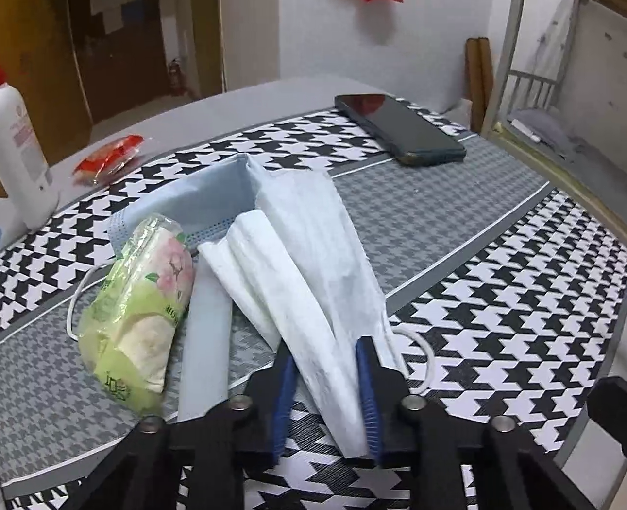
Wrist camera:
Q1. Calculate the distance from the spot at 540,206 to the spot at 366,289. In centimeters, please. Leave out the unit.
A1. 21.3

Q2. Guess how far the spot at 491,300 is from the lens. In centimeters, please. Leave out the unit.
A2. 14.8

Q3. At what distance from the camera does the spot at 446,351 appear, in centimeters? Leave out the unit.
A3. 13.0

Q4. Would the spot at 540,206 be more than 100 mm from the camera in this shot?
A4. yes

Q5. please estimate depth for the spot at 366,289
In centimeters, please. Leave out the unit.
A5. 12.9

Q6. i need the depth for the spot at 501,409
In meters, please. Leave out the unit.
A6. 0.106

